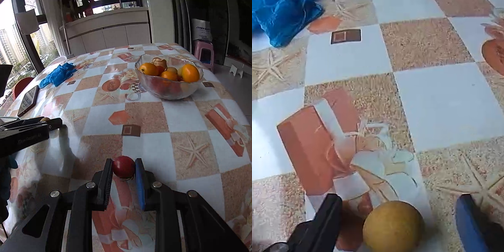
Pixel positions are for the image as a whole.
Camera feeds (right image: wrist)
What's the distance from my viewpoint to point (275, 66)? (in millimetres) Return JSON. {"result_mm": 198}
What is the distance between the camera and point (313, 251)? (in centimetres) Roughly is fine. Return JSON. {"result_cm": 8}
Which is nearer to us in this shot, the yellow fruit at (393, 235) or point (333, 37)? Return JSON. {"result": "yellow fruit at (393, 235)"}
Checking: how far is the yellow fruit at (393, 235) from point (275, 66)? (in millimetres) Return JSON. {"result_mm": 163}
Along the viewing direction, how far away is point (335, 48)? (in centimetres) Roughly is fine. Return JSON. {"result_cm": 20}
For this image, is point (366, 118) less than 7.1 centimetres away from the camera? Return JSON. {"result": false}
